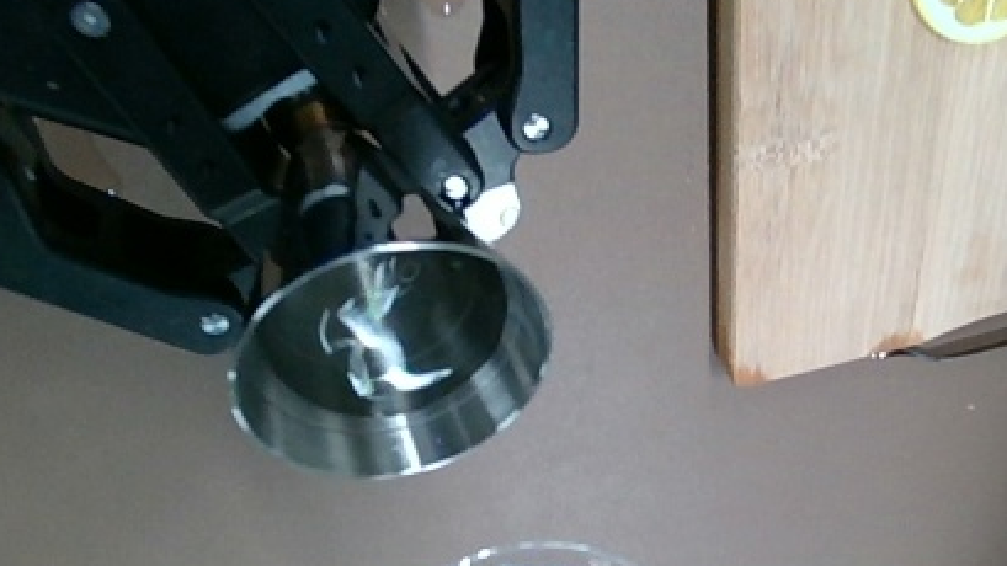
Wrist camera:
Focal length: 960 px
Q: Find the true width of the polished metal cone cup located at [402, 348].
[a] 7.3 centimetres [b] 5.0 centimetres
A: b
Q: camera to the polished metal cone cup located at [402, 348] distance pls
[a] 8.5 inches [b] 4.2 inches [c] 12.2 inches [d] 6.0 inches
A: d
